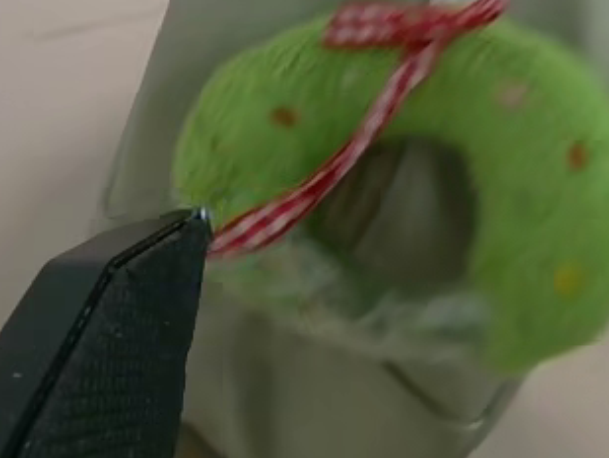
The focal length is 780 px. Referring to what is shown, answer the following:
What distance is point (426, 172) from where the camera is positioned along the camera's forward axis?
139mm

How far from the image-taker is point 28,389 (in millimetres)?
67

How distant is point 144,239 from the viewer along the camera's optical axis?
3.62 inches

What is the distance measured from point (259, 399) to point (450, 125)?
0.081 metres

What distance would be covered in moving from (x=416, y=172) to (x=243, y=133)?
0.032 metres

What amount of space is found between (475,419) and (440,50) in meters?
0.077

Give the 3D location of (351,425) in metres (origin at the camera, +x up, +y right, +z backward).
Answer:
(-0.043, 0.011, -0.172)

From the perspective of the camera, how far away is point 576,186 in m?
0.123

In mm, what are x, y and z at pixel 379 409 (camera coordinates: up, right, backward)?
(-38, 16, -166)

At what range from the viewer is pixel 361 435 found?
17.2cm

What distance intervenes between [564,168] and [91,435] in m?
0.085

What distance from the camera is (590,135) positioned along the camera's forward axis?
12.2 centimetres

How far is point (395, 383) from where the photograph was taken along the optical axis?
16.2cm

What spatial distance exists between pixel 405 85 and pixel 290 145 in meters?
0.023

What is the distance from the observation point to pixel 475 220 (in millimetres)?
136

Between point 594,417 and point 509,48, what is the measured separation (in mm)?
170

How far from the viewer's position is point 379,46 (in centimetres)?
13.3

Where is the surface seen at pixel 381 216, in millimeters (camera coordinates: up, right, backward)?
(2, 15, -145)
